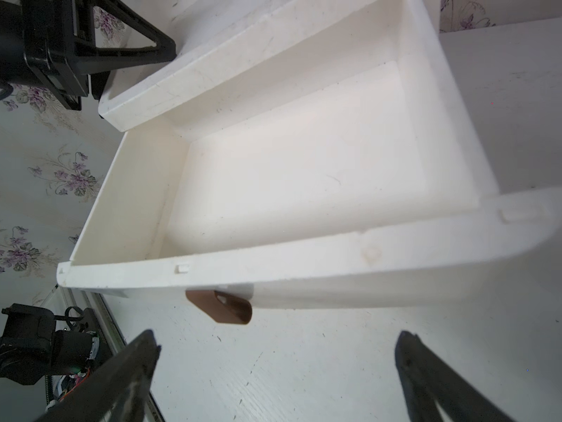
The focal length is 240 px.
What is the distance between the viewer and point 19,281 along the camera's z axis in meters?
0.550

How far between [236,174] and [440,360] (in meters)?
0.189

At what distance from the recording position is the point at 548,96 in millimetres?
294

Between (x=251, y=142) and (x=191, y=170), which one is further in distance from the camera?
(x=191, y=170)

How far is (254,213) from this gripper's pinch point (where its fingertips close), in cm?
11.4

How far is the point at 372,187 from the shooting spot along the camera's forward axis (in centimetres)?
15.8

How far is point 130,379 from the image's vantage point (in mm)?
79

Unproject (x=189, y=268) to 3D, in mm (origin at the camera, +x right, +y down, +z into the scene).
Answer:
(-48, 28, 122)

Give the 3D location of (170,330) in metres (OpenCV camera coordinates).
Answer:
(-0.180, 0.180, 0.377)

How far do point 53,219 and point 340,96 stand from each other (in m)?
0.736

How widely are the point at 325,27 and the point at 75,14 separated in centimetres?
18.9

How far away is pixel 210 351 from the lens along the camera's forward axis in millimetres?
330

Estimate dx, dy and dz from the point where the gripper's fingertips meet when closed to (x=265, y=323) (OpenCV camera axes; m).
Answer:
(-0.018, 0.089, 0.219)

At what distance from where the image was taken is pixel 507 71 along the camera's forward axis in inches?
13.09

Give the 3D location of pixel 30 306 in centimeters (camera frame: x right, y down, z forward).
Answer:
(-39.4, 14.0, 35.5)

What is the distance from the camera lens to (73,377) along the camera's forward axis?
392mm

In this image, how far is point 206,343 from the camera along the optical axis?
1.111 feet

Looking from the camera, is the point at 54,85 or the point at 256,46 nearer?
the point at 256,46

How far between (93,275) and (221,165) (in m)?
0.135

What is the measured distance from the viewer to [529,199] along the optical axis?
0.072 meters

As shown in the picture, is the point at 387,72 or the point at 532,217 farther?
the point at 387,72

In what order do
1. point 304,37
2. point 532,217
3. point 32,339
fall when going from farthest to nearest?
point 32,339 → point 304,37 → point 532,217

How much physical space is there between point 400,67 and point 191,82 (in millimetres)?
153

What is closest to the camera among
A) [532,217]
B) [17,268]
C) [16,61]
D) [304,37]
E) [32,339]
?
[532,217]

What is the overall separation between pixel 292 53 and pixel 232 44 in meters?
0.049

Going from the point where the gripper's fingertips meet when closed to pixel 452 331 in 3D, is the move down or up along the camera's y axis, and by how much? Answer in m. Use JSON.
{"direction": "down", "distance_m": 0.056}

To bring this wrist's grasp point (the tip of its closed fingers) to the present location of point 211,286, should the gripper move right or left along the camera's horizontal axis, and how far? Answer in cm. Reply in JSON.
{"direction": "left", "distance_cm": 3.1}
